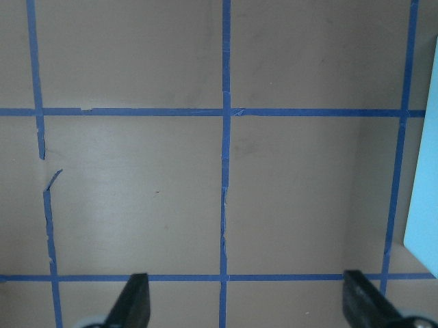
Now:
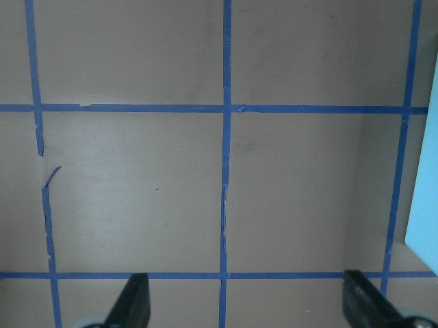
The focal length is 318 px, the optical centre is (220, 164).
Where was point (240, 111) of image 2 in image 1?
[239, 114]
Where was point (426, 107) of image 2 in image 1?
[423, 110]
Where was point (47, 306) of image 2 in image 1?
[48, 309]
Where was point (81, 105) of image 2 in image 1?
[82, 109]
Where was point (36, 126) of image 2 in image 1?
[38, 129]
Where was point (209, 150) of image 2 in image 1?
[208, 153]
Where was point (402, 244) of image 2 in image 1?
[401, 245]
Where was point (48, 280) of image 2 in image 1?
[50, 283]
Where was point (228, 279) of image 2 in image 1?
[228, 281]
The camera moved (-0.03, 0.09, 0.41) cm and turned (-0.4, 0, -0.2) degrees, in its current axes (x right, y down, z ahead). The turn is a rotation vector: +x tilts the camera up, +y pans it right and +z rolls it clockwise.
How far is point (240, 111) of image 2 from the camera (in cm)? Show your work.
Match in image 1: (239, 114)
Lens distortion: small
Without the rotation = (239, 114) rotated by (0.4, 0, 0.2) degrees = (239, 112)
Parallax in x = 239 - 240 = -1 px, too small to triangulate
Depth by eye ≈ 41.5 cm
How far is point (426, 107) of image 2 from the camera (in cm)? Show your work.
Match in image 1: (423, 110)
Lens distortion: small
Without the rotation = (423, 110) rotated by (0.4, 0, 0.2) degrees = (423, 108)
Parallax in x = 423 - 426 = -3 px, too small to triangulate
Depth by eye ≈ 41.9 cm
